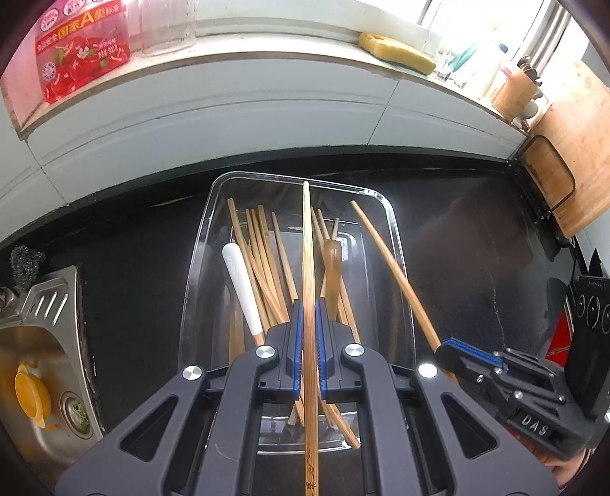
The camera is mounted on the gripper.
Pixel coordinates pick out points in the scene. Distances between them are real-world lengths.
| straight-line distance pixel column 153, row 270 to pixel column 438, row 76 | 0.471 m. |
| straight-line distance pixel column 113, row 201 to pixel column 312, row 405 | 0.298 m. |
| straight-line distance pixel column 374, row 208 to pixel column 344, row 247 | 0.060 m. |
